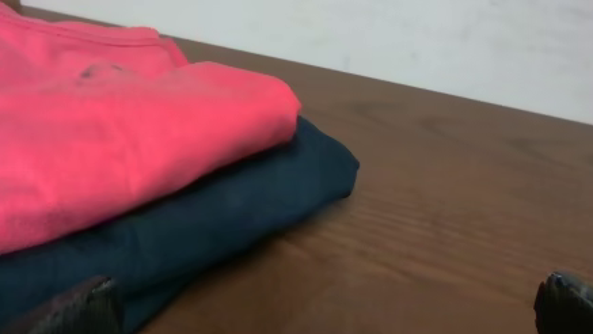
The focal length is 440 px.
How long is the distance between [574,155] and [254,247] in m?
0.403

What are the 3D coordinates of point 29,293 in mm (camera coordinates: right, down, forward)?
(-116, 55, 203)

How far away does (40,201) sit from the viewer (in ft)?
0.695

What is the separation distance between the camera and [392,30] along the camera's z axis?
1.868 ft

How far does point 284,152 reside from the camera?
11.98 inches

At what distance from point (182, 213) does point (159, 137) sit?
0.145 feet

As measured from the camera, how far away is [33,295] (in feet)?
0.670

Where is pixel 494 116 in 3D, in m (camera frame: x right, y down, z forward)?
(0.260, -0.067, 0.555)

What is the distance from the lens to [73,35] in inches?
13.66

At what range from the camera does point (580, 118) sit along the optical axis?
1.870ft

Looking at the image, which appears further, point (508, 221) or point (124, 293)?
point (508, 221)

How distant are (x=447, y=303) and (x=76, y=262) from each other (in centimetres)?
23.2

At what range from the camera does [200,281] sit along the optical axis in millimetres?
302

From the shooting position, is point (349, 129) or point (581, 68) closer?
point (349, 129)

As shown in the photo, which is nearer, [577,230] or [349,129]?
[577,230]

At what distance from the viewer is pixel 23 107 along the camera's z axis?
24.1cm

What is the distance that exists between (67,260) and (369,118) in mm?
369

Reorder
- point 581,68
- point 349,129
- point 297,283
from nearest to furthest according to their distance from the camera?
point 297,283 < point 349,129 < point 581,68

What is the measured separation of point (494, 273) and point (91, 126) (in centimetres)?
29.5

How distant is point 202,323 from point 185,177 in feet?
0.311

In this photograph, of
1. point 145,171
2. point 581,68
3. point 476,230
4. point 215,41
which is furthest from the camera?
point 215,41

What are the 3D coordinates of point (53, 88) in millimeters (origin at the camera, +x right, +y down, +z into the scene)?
(-138, -45, 261)

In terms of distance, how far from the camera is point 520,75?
0.559m
